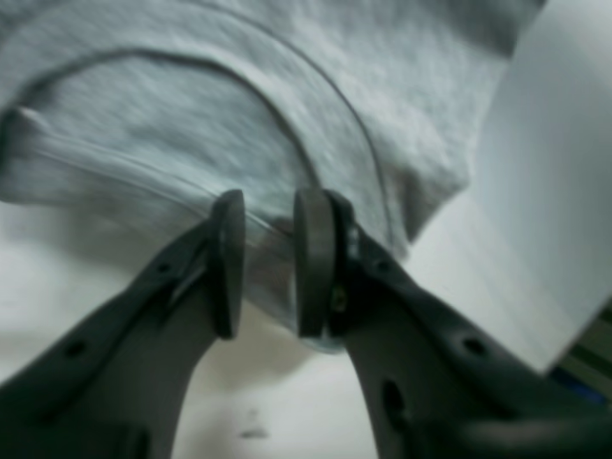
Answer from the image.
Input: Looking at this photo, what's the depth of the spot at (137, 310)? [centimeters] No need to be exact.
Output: ~7 cm
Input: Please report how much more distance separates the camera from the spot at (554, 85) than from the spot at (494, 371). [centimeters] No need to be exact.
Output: ~13 cm
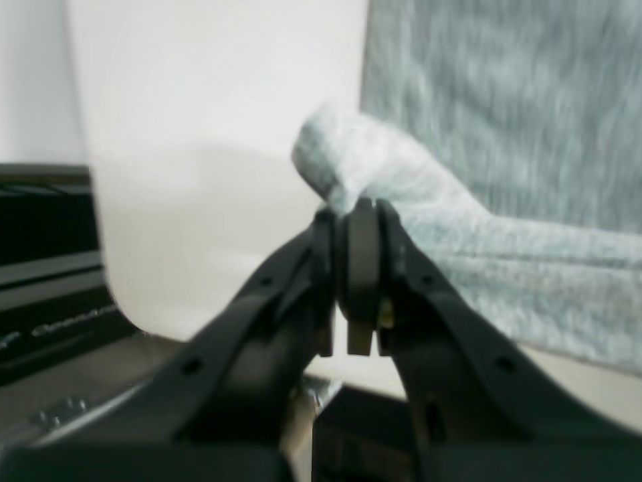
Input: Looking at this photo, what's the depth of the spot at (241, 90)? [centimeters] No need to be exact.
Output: ~24 cm
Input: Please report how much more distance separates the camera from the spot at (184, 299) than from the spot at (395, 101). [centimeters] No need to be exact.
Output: ~10 cm
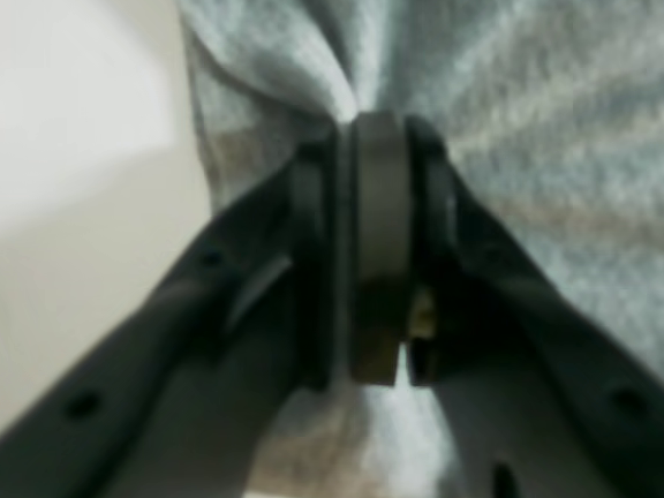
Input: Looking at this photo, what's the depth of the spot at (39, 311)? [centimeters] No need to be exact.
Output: ~15 cm
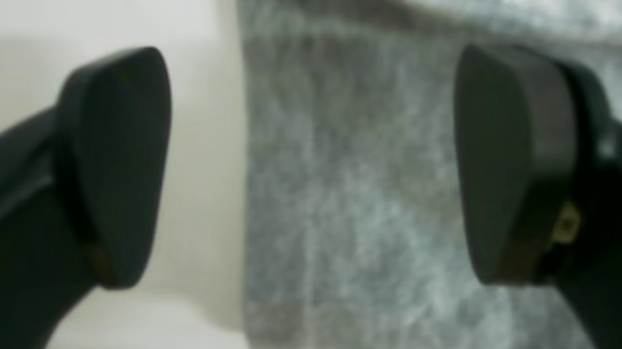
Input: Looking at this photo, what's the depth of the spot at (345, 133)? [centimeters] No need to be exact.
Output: ~16 cm
